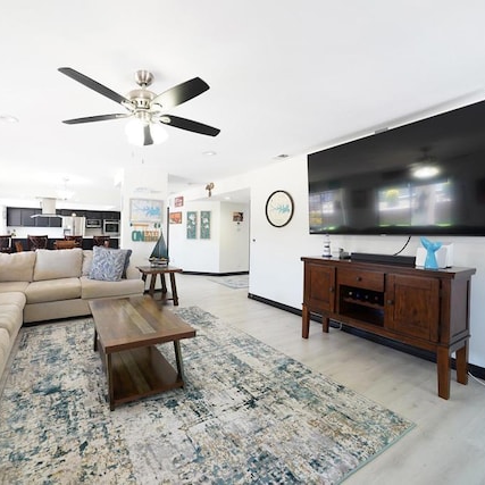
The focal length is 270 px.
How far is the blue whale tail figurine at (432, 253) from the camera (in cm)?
219.1
